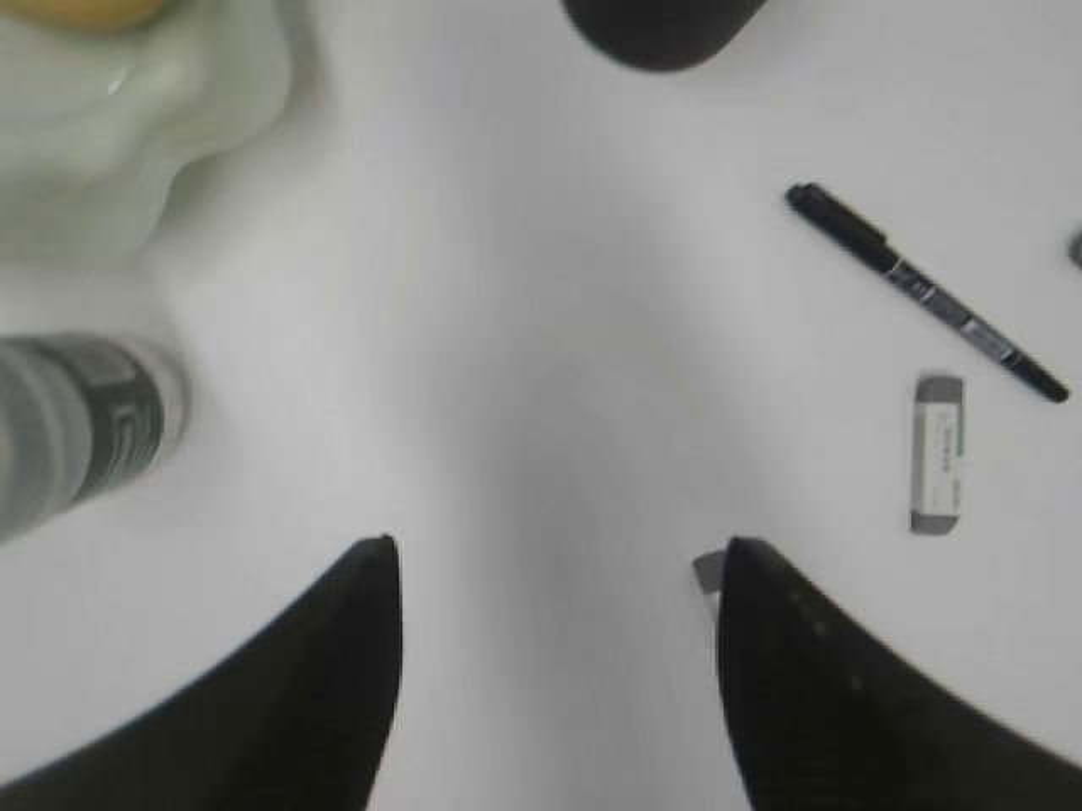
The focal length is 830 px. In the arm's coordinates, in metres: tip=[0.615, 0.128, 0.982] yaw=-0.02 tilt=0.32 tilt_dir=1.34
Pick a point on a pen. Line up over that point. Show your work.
Pen: pixel (820, 210)
Going straight down, the gripper lands at: (515, 436)
Error right in the picture ≈ 0.116 m
Error up in the picture ≈ 0.087 m
Picture right, in the arm's axes = (cos(yaw), sin(yaw)) = (cos(-0.02), sin(-0.02)) = (1.000, -0.020)
Picture up, in the arm's axes = (-sin(yaw), cos(yaw)) = (0.020, 1.000)
Move = error right × picture right + error up × picture up = 0.116 × (1.000, -0.020) + 0.087 × (0.020, 1.000) = (0.118, 0.085) m
Goal = tip + move = (0.615, 0.128) + (0.118, 0.085) = (0.733, 0.213) m
Distance to move = √(0.118² + 0.085²) = 0.145 m
Already lined up (within 0.02 m)? 0.145 ≥ 0.02, so no
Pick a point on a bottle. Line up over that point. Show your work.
Bottle: pixel (92, 406)
Going straight down, the gripper lands at: (515, 436)
Error right in the picture ≈ -0.121 m
Error up in the picture ≈ 0.020 m
Picture right, in the arm's axes = (cos(yaw), sin(yaw)) = (cos(-0.02), sin(-0.02)) = (1.000, -0.020)
Picture up, in the arm's axes = (-sin(yaw), cos(yaw)) = (0.020, 1.000)
Move = error right × picture right + error up × picture up = -0.121 × (1.000, -0.020) + 0.020 × (0.020, 1.000) = (-0.121, 0.022) m
Goal = tip + move = (0.615, 0.128) + (-0.121, 0.022) = (0.494, 0.150) m
Distance to move = √((-0.121)² + 0.022²) = 0.123 m
Already lined up (within 0.02 m)? 0.123 ≥ 0.02, so no
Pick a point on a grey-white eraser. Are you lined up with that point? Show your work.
Grey-white eraser: pixel (940, 396)
Going straight down, the gripper lands at: (515, 436)
Error right in the picture ≈ 0.166 m
Error up in the picture ≈ 0.015 m
Picture right, in the arm's axes = (cos(yaw), sin(yaw)) = (cos(-0.02), sin(-0.02)) = (1.000, -0.020)
Picture up, in the arm's axes = (-sin(yaw), cos(yaw)) = (0.020, 1.000)
Move = error right × picture right + error up × picture up = 0.166 × (1.000, -0.020) + 0.015 × (0.020, 1.000) = (0.166, 0.012) m
Goal = tip + move = (0.615, 0.128) + (0.166, 0.012) = (0.781, 0.140) m
Distance to move = √(0.166² + 0.012²) = 0.166 m
Lined up (within 0.02 m)? 0.166 ≥ 0.02, so no
